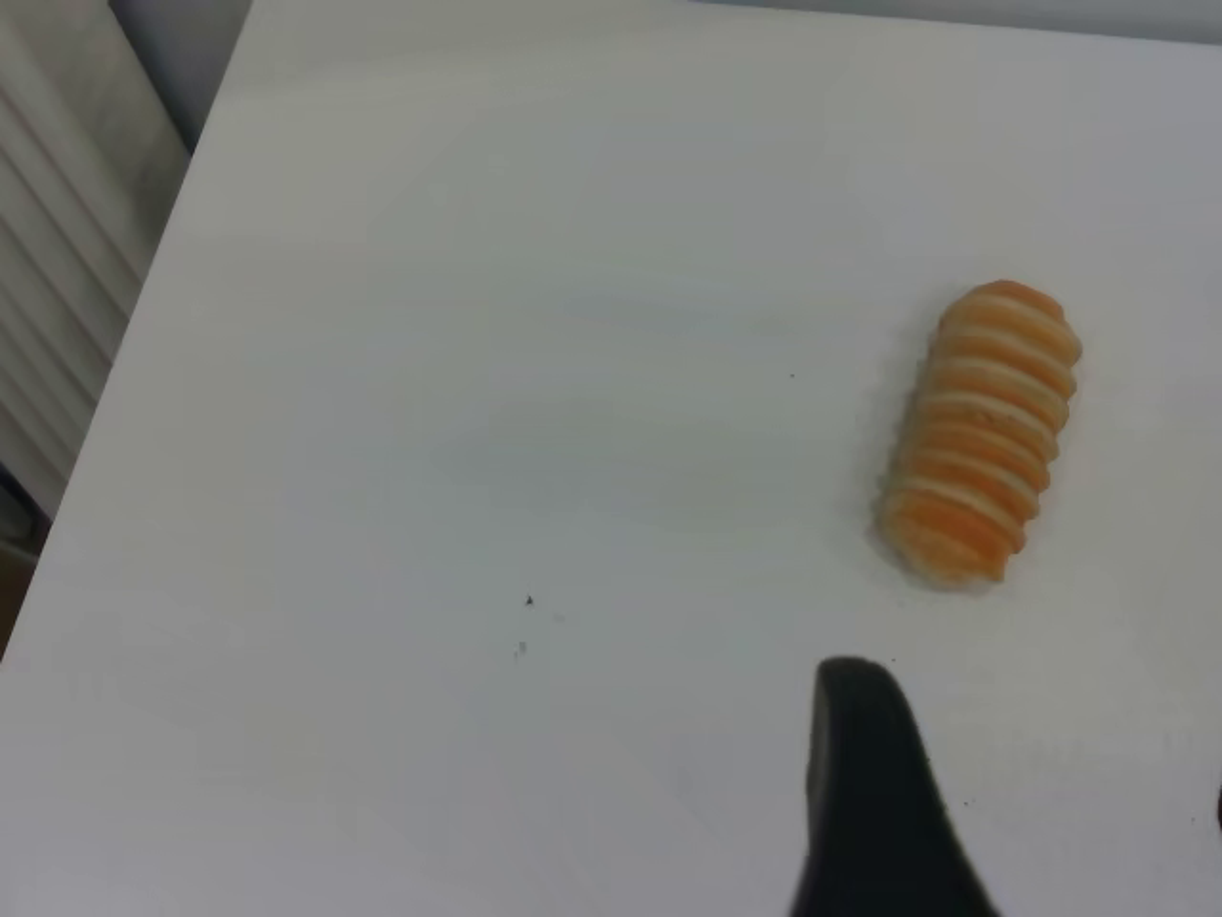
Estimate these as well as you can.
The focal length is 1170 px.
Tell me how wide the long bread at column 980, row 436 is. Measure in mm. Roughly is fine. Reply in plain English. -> Maybe 64 mm.
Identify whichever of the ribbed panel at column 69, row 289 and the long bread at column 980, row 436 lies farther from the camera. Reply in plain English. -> The ribbed panel is the more distant one.
